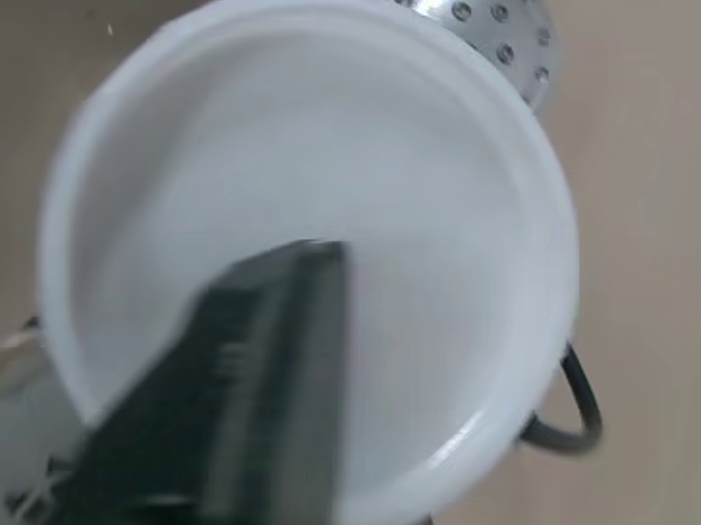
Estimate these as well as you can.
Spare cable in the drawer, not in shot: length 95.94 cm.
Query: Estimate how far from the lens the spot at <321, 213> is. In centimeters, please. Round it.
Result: Approximately 10cm.
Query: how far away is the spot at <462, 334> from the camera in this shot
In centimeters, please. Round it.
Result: Approximately 10cm.
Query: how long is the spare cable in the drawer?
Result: The spare cable is 95.94 cm long.
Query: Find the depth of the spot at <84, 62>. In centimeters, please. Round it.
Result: Approximately 26cm.
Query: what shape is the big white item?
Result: Round, like a disc
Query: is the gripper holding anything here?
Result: I can't tell for sure, as the dark finger overlaps the white item but no clear grip is visible.
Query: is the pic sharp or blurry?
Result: It's blurry, especially the dark part near the bottom.
